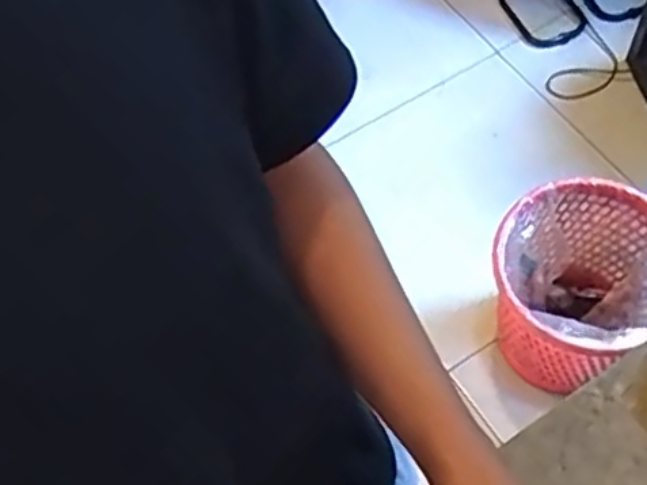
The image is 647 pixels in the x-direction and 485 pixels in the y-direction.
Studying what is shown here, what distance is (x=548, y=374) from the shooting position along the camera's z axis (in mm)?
1422

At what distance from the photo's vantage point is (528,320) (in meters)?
1.304

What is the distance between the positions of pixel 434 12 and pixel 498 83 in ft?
0.889

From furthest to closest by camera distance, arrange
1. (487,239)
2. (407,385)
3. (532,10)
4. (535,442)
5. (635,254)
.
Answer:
(532,10)
(487,239)
(635,254)
(535,442)
(407,385)

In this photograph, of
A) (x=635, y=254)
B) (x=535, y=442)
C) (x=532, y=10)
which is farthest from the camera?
(x=532, y=10)

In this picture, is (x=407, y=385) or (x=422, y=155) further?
(x=422, y=155)

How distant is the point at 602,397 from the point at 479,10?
1.584 meters

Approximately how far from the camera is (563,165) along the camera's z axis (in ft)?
5.880

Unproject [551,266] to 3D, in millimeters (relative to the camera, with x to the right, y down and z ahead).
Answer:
(437, 45, 1524)

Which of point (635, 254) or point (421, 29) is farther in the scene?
point (421, 29)

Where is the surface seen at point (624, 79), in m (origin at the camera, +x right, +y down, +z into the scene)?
(0.712, -0.387, 1.872)

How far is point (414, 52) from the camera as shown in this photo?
1.983 m

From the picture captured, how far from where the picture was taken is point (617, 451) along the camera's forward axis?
590 millimetres

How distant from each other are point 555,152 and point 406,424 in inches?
58.51

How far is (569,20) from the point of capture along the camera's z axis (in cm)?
196.6

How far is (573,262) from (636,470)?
1024 mm

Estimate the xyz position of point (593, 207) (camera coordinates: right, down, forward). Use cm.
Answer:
(48.4, -6.2, 142.2)

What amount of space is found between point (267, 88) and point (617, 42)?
68.64 inches

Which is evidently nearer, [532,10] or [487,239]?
[487,239]

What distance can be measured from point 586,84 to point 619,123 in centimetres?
12.7

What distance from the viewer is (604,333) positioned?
1.264 metres

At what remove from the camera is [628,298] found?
142.5 cm

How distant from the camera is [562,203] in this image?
1421 millimetres
